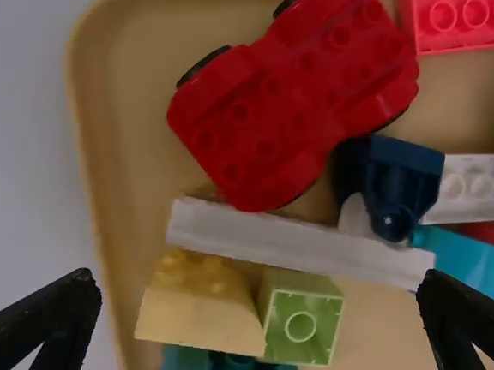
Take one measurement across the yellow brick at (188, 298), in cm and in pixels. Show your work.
Real span ≈ 4.0 cm
Edges: (145, 292), (254, 307)
Span in pixels = √((254 − 145)² + (307 − 292)²) = 110 px
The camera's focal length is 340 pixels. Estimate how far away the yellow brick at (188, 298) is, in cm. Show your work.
Distance from the camera = focal length × real span ÷ span in pixels = 340 × 4.0 ÷ 110 = 12.4 cm
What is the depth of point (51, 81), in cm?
13.4
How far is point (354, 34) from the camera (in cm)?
12.7
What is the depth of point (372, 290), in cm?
16.6
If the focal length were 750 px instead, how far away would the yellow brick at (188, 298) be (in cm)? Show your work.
Distance from the camera = focal length × real span ÷ span in pixels = 750 × 4.0 ÷ 110 = 27.3 cm
